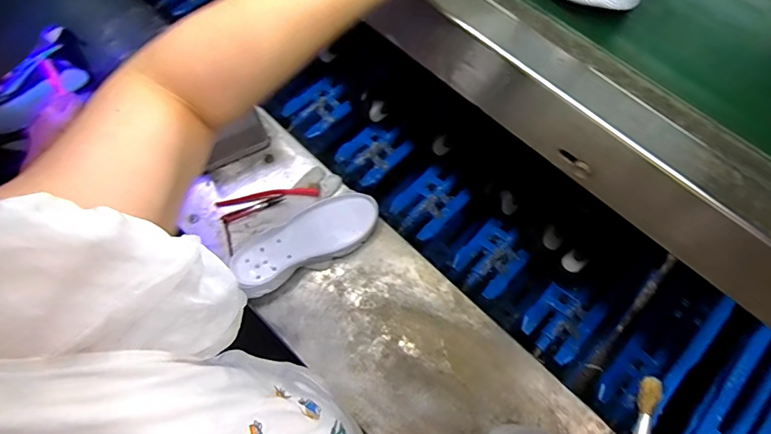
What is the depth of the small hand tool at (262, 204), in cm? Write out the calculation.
Edge pixels: (221, 217), (319, 192)
True span across the view ≈ 16.6 cm
Span in pixels = √((319 - 221)² + (217 - 192)²) = 101 px
Focal length ≈ 440 px
Depth = focal length · true span / span in pixels = 440 · 16.6 / 101 = 72.3 cm
